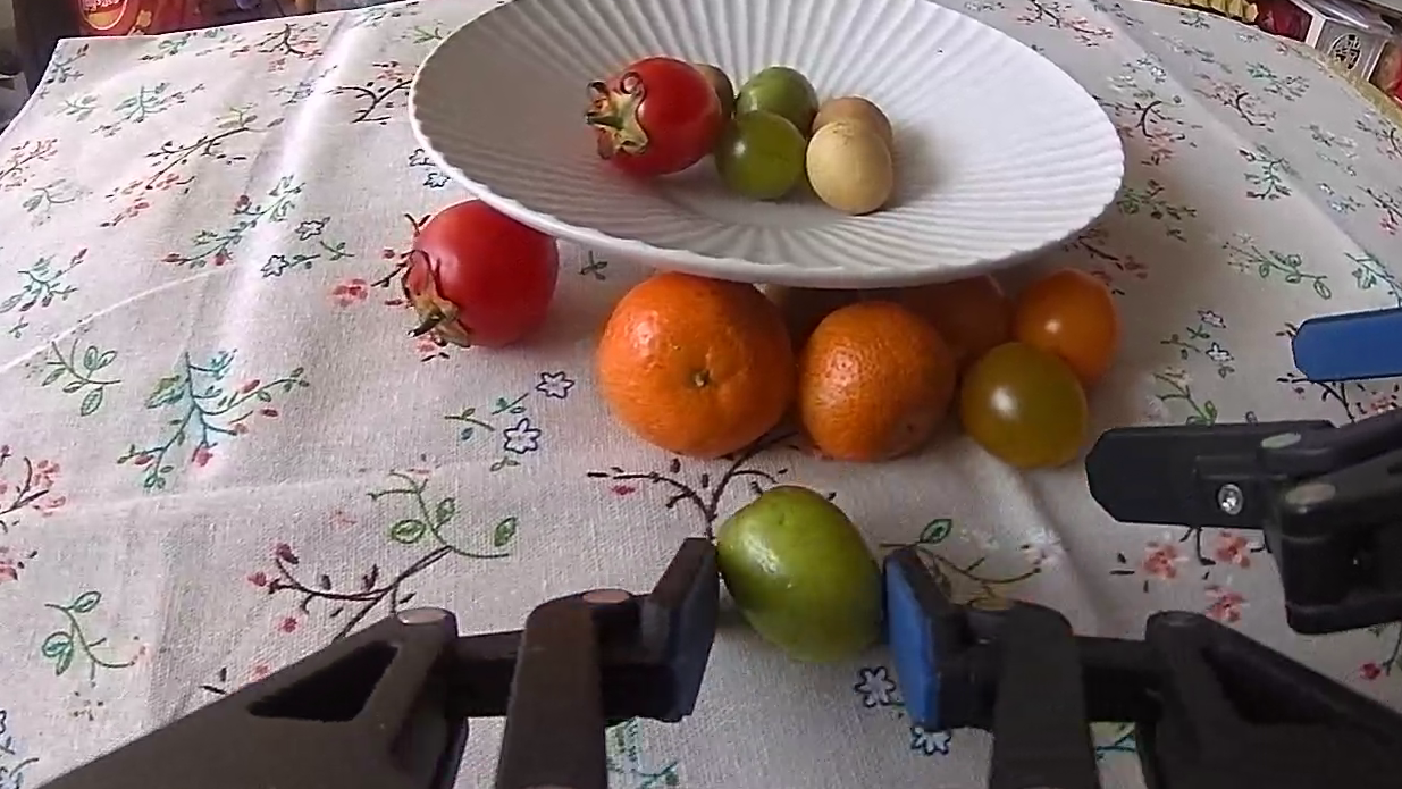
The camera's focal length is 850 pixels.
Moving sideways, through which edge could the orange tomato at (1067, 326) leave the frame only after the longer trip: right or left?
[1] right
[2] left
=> [2] left
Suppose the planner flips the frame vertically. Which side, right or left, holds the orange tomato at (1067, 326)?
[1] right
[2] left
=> [1] right
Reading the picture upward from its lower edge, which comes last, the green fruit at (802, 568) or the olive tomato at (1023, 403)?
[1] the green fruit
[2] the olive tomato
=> [2] the olive tomato
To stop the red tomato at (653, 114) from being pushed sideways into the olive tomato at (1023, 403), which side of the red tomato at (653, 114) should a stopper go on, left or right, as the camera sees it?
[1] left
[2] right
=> [2] right
